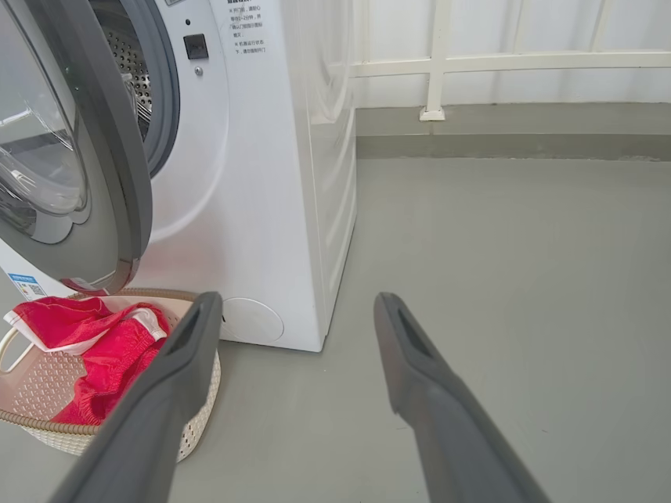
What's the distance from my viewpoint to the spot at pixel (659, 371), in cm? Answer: 55.2cm
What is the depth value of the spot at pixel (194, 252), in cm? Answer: 48.4cm
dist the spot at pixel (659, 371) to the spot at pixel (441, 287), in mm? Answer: 305mm
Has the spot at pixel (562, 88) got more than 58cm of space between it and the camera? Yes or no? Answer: Yes
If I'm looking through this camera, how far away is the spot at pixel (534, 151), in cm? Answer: 106.2cm
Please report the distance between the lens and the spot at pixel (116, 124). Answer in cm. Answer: 24.7cm
